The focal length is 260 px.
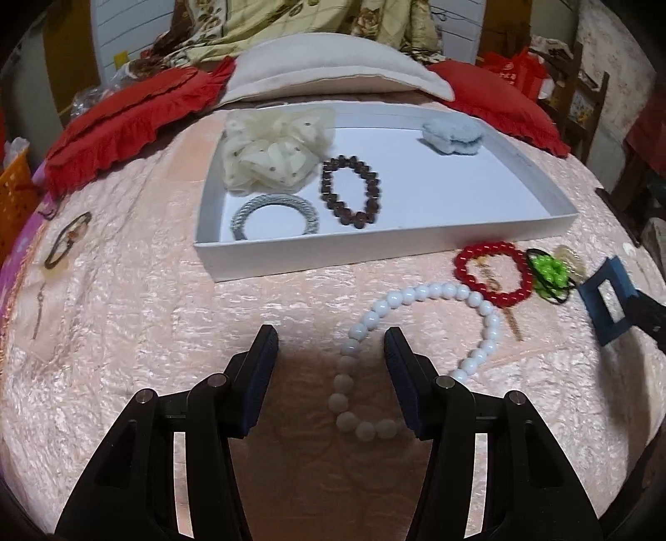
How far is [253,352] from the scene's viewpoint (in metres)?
0.10

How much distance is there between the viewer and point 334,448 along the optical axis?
9.4 centimetres

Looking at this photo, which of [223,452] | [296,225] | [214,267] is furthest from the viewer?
[296,225]

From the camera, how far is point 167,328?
123mm

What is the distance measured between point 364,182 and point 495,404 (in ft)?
0.59

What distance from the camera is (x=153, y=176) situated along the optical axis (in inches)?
8.06

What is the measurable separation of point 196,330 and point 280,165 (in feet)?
0.42

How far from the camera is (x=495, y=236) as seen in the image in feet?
0.51

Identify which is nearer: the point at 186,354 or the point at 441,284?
the point at 186,354

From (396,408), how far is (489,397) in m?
0.05

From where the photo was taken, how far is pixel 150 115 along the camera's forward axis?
0.712 ft

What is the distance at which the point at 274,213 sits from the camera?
0.574 feet

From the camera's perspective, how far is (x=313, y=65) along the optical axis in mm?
295

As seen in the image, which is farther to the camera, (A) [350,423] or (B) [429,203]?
(B) [429,203]

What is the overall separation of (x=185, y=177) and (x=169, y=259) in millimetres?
99

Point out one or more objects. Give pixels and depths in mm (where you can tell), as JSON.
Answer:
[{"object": "orange basket", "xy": [13, 199]}, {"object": "white bead bracelet", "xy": [416, 333]}, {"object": "white tray", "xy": [291, 259], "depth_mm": 138}, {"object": "light blue scrunchie", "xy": [451, 135], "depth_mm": 222}, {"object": "thin chain", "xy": [40, 310]}, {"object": "white pillow", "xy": [333, 67], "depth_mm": 299}]

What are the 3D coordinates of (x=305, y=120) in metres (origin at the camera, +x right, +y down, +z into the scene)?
(-0.020, -0.125, 0.184)

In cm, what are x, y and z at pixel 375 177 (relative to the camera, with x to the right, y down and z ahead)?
(3.7, -7.8, 19.7)
